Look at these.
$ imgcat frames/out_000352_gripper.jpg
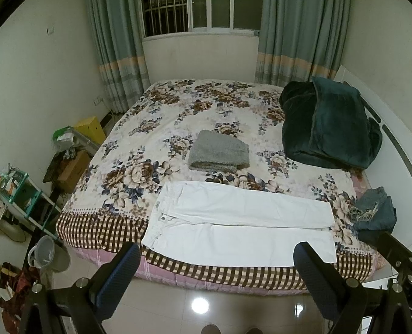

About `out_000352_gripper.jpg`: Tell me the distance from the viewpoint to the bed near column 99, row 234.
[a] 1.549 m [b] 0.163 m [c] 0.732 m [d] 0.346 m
c
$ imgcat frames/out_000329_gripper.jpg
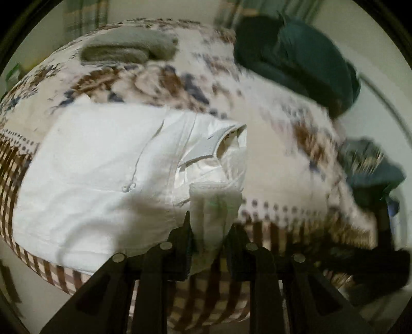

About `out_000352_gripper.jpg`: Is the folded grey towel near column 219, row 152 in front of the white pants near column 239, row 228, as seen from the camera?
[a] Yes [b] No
b
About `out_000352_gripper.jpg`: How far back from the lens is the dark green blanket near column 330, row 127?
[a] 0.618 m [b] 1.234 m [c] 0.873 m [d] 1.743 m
c
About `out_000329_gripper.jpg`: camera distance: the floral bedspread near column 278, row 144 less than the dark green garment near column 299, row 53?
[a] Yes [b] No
a
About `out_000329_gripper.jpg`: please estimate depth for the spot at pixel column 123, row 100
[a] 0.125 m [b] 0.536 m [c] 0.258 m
c
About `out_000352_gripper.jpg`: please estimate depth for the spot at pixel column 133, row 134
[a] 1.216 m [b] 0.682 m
a
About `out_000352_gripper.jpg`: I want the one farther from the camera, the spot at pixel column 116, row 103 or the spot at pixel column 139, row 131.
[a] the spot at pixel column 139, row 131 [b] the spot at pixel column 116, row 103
b
